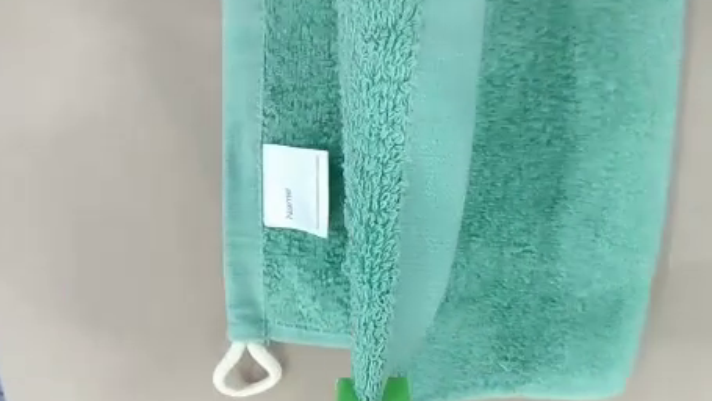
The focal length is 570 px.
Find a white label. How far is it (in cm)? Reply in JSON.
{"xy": [293, 191], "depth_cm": 21.1}
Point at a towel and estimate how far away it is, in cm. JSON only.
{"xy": [532, 113], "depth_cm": 18.9}
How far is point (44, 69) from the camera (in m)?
0.21
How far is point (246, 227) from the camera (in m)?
0.22
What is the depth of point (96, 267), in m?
0.24
